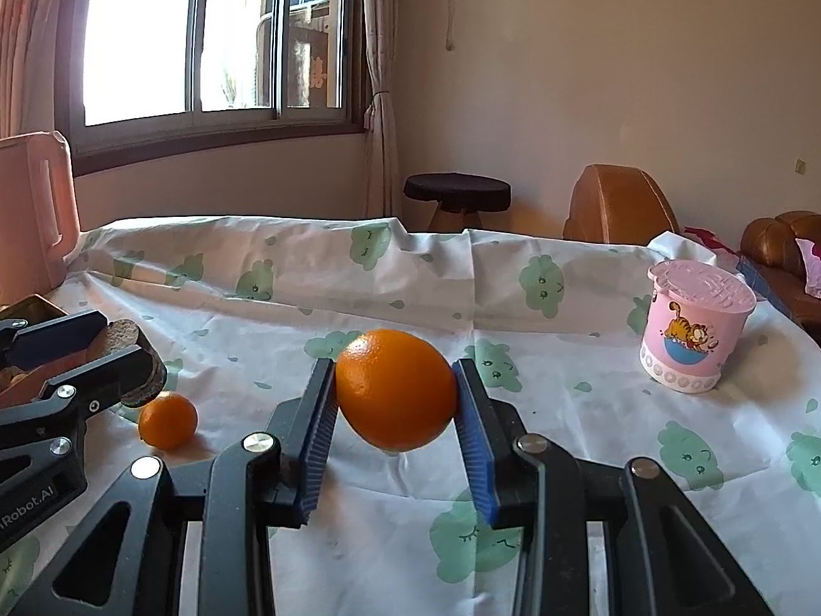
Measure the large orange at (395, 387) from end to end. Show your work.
Physical size ≈ 3.3 cm
Endpoints: (354, 429), (435, 348)
Size in pixels = √((435 − 354)² + (429 − 348)²) = 115 px
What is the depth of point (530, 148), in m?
2.190
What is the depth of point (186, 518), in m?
0.061
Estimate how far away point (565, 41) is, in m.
1.860
